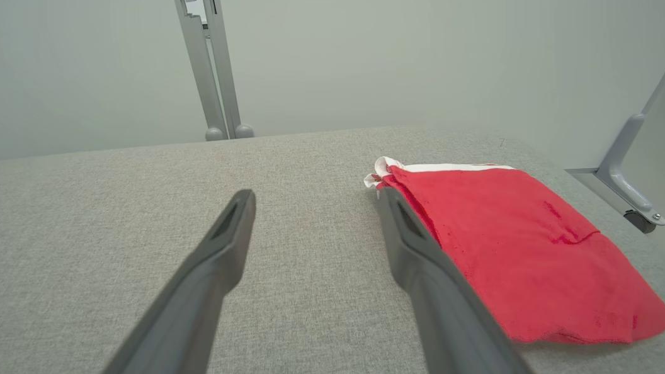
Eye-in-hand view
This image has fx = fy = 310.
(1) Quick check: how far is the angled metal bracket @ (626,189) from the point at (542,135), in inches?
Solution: about 11.0 inches
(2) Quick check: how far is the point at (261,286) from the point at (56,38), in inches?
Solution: about 25.1 inches
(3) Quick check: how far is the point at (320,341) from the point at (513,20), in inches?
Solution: about 28.8 inches
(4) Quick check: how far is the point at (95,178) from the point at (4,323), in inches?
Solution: about 7.0 inches
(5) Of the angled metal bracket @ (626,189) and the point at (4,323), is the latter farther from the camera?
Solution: no
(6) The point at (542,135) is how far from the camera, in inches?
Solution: about 32.9 inches
